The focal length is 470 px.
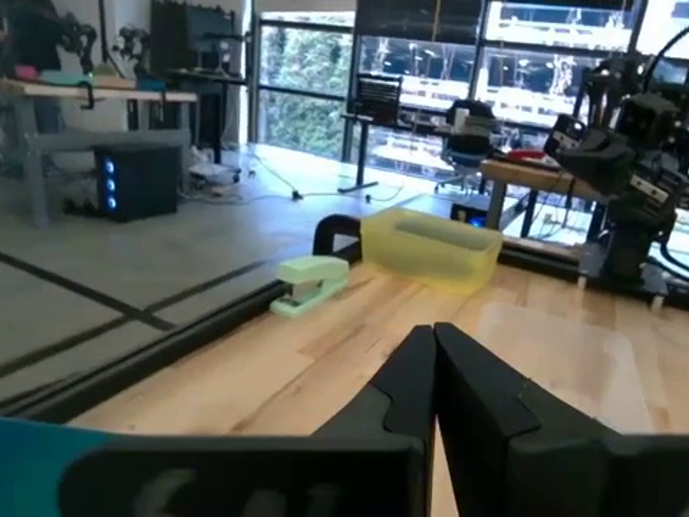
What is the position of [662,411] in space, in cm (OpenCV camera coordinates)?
(29.3, 14.1, 39.9)

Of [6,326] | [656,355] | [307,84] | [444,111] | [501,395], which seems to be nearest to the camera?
[501,395]

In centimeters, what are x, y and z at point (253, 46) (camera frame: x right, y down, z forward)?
(-93.0, -219.5, 492.4)

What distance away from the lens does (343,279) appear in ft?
1.935

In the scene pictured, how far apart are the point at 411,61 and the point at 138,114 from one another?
238.9 cm

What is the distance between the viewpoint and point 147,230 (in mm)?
3163

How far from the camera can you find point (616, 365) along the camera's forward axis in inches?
18.51

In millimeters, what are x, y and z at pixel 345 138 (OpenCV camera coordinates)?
(20, -1223, 4774)

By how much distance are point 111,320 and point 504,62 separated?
357.8cm

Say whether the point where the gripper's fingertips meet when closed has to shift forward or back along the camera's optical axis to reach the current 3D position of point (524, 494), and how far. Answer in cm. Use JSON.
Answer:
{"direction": "back", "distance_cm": 5.6}

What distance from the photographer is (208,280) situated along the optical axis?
2528mm

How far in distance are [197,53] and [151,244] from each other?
205.5 cm

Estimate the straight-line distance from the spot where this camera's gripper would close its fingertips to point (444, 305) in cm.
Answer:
47.8

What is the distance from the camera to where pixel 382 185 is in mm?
4661

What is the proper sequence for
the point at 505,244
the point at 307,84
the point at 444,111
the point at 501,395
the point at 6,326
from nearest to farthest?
the point at 501,395
the point at 505,244
the point at 6,326
the point at 444,111
the point at 307,84

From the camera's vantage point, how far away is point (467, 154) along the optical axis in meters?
3.807

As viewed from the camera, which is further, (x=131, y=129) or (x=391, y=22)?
(x=391, y=22)

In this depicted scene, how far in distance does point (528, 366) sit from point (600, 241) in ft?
1.396

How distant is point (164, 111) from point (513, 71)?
288.4cm

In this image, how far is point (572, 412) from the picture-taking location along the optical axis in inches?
2.39

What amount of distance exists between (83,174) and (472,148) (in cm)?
290.1

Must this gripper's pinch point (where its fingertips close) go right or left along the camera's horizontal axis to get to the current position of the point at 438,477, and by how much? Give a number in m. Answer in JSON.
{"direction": "right", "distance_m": 0.043}

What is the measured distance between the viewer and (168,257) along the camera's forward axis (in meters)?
2.781

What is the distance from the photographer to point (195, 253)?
2864mm

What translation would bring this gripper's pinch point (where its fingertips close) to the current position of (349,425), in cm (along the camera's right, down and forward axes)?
(-2.0, 0.2, -4.7)

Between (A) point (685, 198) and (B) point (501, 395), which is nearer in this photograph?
(B) point (501, 395)

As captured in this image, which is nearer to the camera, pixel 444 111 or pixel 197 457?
pixel 197 457
